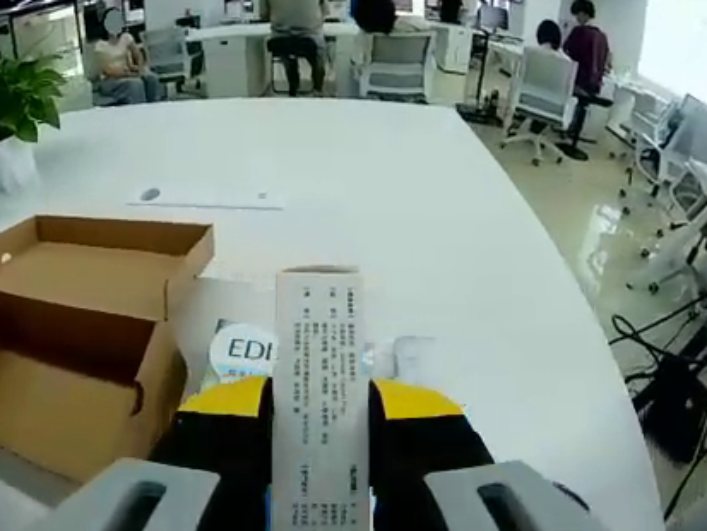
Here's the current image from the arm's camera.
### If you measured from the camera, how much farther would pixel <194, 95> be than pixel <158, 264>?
2.439 meters

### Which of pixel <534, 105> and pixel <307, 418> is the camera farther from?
pixel <534, 105>

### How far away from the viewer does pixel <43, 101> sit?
0.510 meters

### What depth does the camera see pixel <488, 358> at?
0.364 meters

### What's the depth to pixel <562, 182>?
2.365 meters

